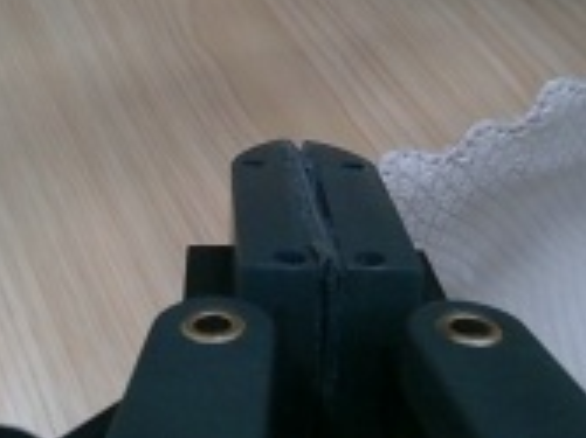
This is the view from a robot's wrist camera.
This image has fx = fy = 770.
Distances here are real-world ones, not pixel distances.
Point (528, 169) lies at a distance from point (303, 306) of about 10.5 centimetres.
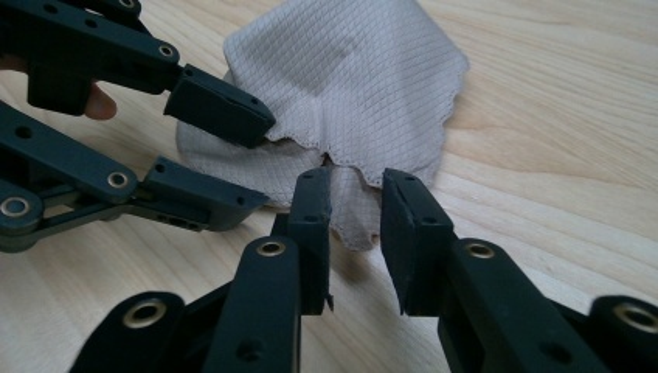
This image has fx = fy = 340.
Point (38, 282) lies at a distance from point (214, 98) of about 9.9 centimetres.
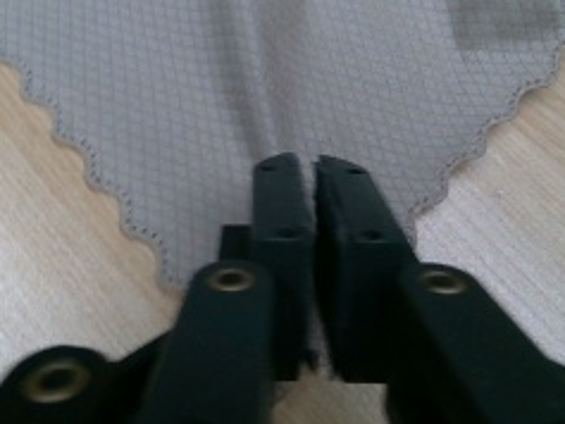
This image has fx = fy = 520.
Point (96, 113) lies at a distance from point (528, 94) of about 10.3 centimetres.
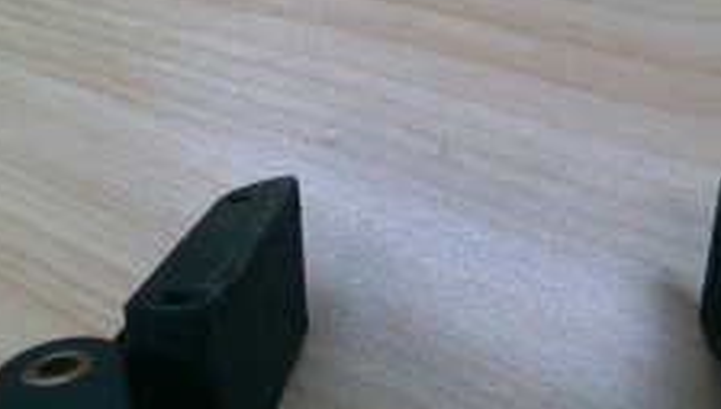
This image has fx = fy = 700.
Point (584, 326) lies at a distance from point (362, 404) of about 3.5 centimetres.
